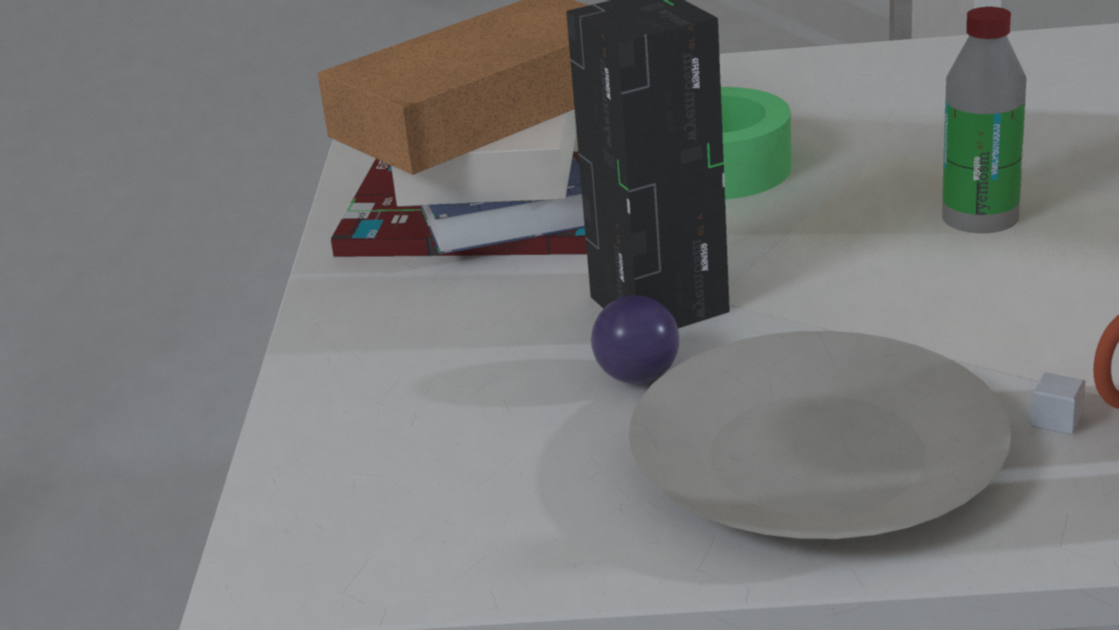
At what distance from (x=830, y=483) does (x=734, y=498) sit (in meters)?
0.06

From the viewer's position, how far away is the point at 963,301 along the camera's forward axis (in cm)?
114.4

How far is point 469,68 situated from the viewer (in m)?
1.22

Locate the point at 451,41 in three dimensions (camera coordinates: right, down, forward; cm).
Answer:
(-8.2, -20.7, 127.6)

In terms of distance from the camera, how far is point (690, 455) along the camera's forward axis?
39.23 inches

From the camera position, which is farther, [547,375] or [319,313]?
[319,313]

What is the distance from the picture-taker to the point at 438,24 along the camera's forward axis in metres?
4.23

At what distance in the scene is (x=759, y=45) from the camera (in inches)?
154.03

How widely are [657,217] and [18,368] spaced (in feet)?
6.66

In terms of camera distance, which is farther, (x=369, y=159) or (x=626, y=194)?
(x=369, y=159)

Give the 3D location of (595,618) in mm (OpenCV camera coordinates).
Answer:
(19, 160, 889)

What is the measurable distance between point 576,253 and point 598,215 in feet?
0.39

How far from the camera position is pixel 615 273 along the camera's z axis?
3.735ft

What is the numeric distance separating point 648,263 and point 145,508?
154.5 cm

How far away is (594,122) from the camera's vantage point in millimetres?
1099

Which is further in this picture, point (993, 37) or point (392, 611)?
point (993, 37)

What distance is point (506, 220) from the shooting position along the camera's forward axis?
1.24m

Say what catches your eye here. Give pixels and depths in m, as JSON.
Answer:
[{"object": "plate", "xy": [819, 434], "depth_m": 1.011}, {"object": "block", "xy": [1057, 403], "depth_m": 0.990}]
